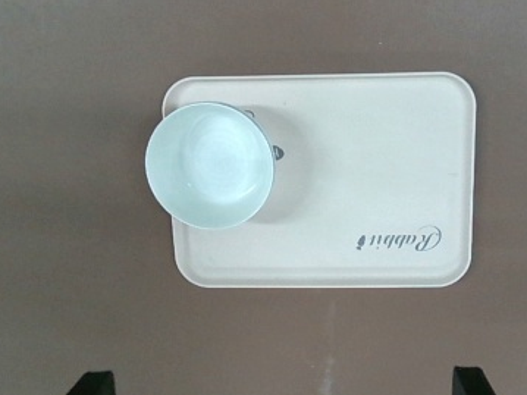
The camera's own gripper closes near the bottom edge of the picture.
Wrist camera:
Tell me the sideways offset of the light blue cup @ <212, 157> relative to the end effector. left 10 cm
In the wrist camera image, does the gripper need to move up or down to point straight at the light blue cup @ <212, 157>? up
what's the forward distance to the light blue cup @ <212, 157> from the fingertips along the gripper's pointing direction roughly 40 cm
